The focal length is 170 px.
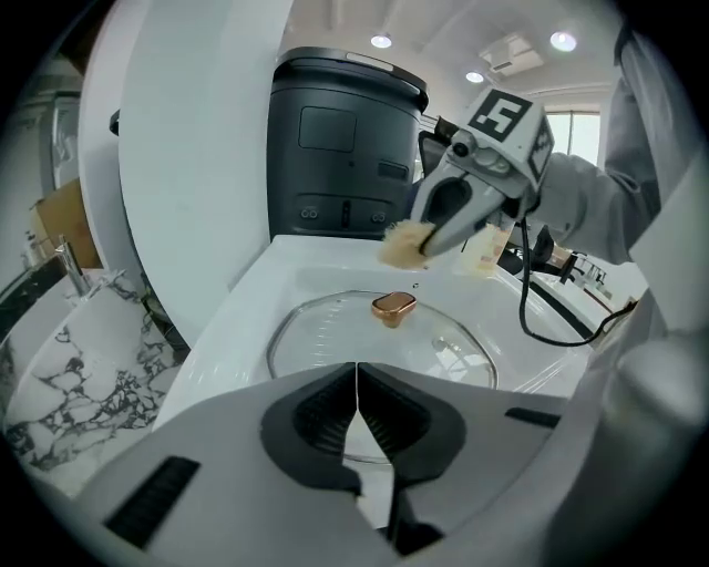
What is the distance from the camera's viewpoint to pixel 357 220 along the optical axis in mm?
542

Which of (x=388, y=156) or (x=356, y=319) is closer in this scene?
(x=356, y=319)

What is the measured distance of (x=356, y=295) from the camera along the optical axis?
1.199 ft

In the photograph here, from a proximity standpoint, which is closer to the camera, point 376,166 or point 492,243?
point 492,243

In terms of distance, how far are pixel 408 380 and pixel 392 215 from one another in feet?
1.90

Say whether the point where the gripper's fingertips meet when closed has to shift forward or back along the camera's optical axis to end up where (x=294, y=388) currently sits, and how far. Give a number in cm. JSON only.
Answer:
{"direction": "back", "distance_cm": 3.7}

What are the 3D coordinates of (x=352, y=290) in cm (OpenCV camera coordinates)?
(-0.8, 2.4, 37.0)

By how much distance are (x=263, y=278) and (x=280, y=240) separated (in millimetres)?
159

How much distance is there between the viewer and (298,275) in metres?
0.33

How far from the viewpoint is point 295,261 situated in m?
0.35

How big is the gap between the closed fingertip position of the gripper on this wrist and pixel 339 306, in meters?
0.22

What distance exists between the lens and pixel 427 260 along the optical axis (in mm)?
191

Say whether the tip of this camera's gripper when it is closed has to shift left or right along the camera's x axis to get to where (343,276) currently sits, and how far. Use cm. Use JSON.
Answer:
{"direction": "left", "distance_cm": 3.4}

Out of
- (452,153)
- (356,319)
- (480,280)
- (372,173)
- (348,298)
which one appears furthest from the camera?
(372,173)

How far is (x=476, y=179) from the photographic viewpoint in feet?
0.45

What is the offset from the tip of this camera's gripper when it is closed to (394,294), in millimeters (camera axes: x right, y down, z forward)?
(42, -35, 104)

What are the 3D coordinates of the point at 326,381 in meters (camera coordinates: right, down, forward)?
(-0.017, 0.057, 0.084)

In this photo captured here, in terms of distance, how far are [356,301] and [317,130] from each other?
1.571 ft

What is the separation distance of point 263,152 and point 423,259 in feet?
1.40

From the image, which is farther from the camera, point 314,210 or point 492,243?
point 314,210

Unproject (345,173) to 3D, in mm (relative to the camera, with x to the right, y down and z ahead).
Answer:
(-34, -320, 452)

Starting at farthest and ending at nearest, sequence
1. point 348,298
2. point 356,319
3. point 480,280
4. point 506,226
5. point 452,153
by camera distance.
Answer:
point 480,280
point 348,298
point 356,319
point 506,226
point 452,153

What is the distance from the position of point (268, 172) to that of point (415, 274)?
501 mm

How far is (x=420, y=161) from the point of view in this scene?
2.650 feet

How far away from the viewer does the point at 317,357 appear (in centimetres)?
21.0

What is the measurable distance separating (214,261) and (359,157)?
0.47 metres

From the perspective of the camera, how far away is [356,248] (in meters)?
0.42
